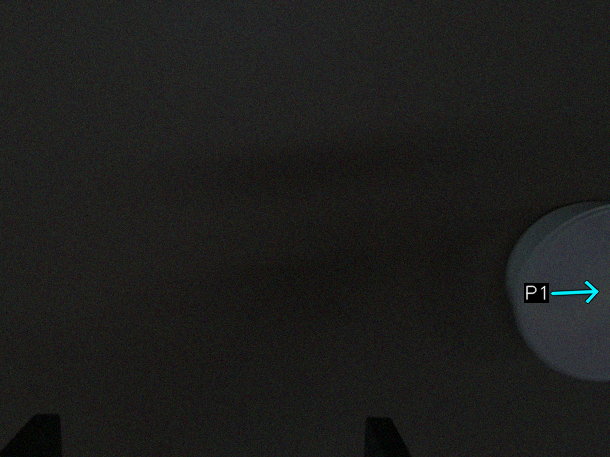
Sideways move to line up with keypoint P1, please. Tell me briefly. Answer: 255 millimetres right or so.
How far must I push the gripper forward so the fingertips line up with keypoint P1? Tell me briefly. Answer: Roughly 196 millimetres ahead of the tips.
